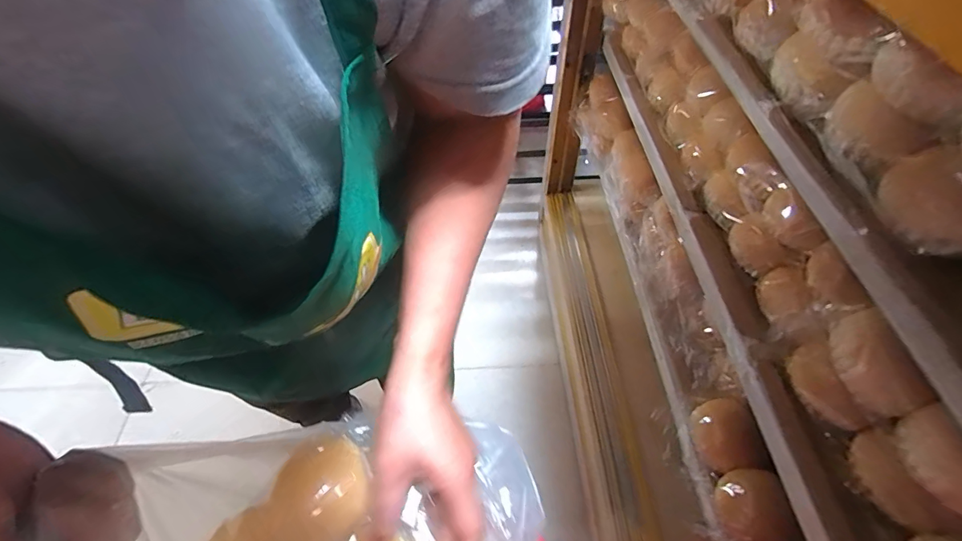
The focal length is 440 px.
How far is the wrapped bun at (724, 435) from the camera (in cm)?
54.8
